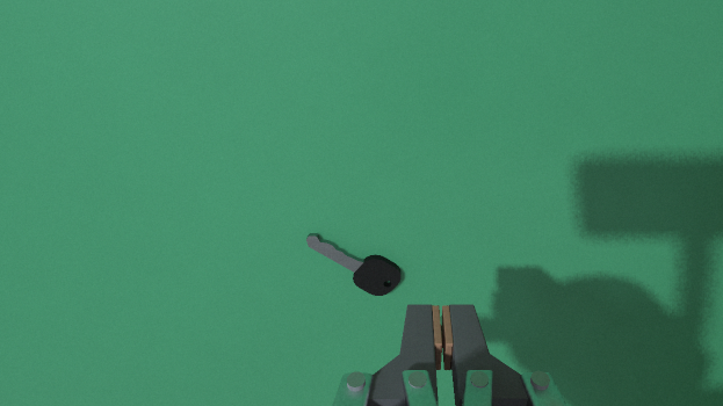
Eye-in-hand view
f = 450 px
Question: How far is the key beyond where the jaws currently end, along the gripper axis in cm?
Answer: The approach depth from the fingertips to the key is about 7.1 cm.

Question: How far is pixel (x=212, y=202) beyond where the jaws currently end, along the gripper axis in cm?
Answer: The approach depth from the fingertips to pixel (x=212, y=202) is about 7.4 cm.

Question: In order to align with pixel (x=212, y=202), should the arm translate left or right?
Answer: To grasp pixel (x=212, y=202), the jaws have to slide left.

Question: can u tell if the key is left or right of gripper
Answer: Measured against the claw, the key lies left.

